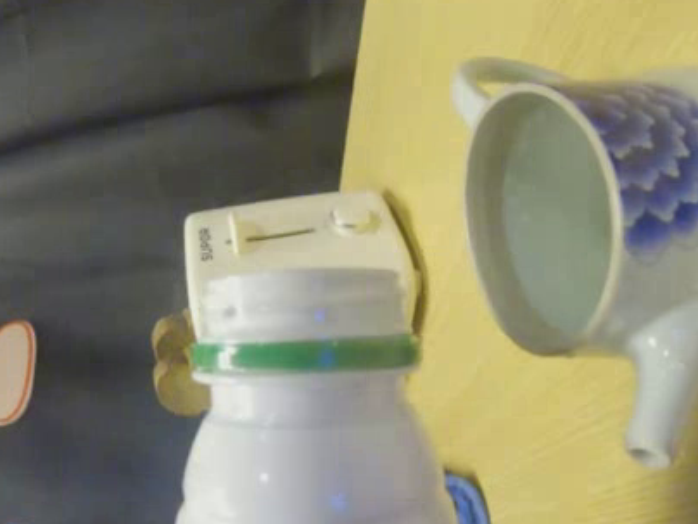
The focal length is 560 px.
Operator: Estimate the distance between the camera and the spot at <142, 61>. Use millimeters.
Robot: 576 millimeters
Operator: Roughly how much farther back than the spot at <339, 412> is the spot at <101, 336>, in millimeters?
Robot: 461 millimeters
Operator: I'd like the distance from the camera to the teapot at <676, 241>. Use millimeters.
Robot: 107 millimeters
Operator: Tell me the distance from the viewpoint to the spot at <256, 31>. Use millimeters.
Robot: 573 millimeters
Operator: distance camera the spot at <533, 322>
Use millimeters.
Robot: 152 millimeters
Operator: How far is the spot at <339, 412> to the teapot at <676, 241>, in millimeters?
Robot: 86 millimeters
Operator: How far from the camera would you say the spot at <261, 75> is, in millimeters?
Robot: 618 millimeters
